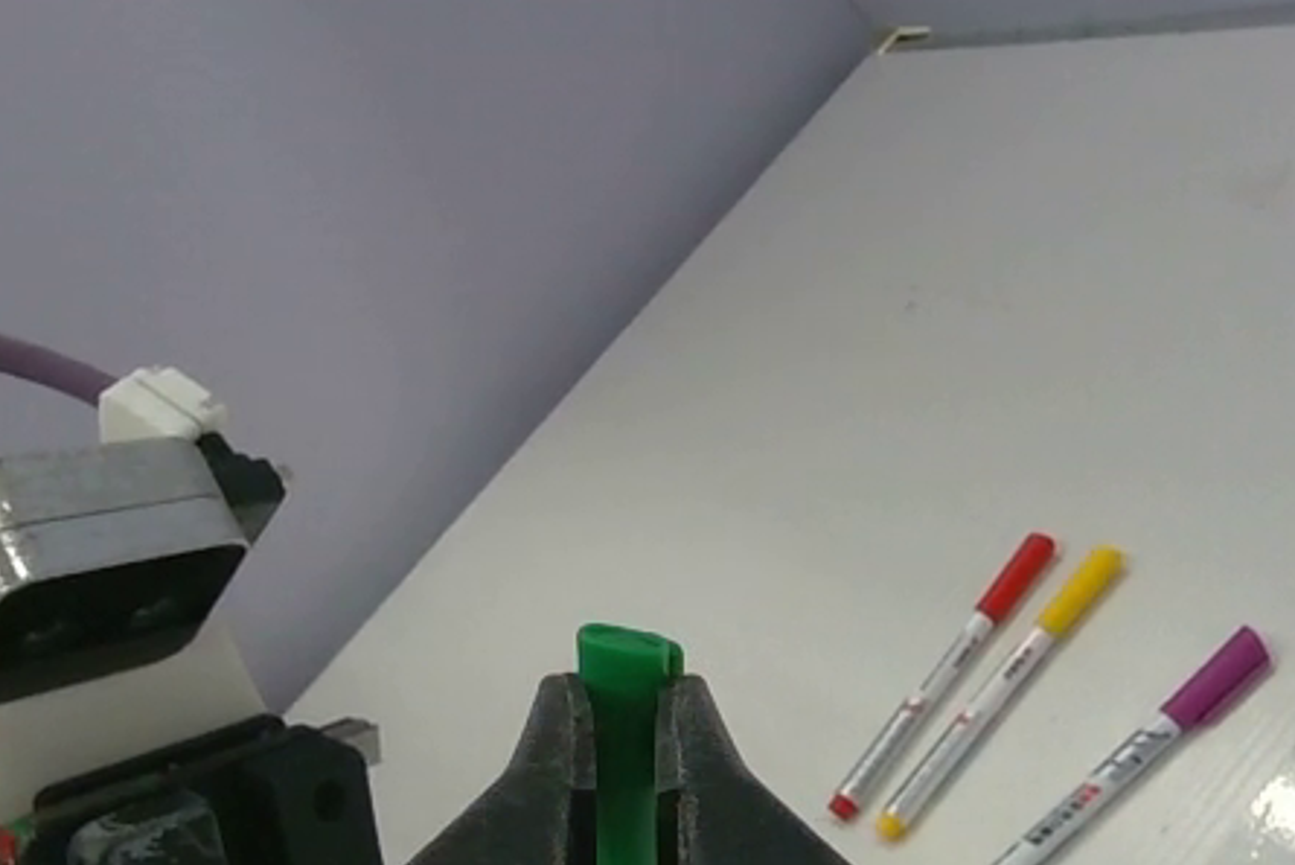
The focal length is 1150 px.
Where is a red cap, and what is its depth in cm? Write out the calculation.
Position in the image: (1031, 560)
Edge pixels: (987, 616), (1049, 536)
Span in the image = sqrt((1049 - 987)^2 + (616 - 536)^2) = 101 px
True span ≈ 4.2 cm
Distance from the camera = focal length * true span / span in the image = 1150 * 4.2 / 101 = 47.8 cm
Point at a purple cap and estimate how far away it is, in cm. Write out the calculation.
Position in the image: (1244, 656)
Edge pixels: (1177, 723), (1260, 640)
Span in the image = sqrt((1260 - 1177)^2 + (723 - 640)^2) = 117 px
True span ≈ 3.9 cm
Distance from the camera = focal length * true span / span in the image = 1150 * 3.9 / 117 = 38.3 cm
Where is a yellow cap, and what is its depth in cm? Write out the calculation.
Position in the image: (1101, 569)
Edge pixels: (1047, 630), (1113, 552)
Span in the image = sqrt((1113 - 1047)^2 + (630 - 552)^2) = 102 px
True span ≈ 4.0 cm
Distance from the camera = focal length * true span / span in the image = 1150 * 4.0 / 102 = 45.1 cm
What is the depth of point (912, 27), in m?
0.830
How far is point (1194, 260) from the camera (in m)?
0.516
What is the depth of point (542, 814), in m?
0.096
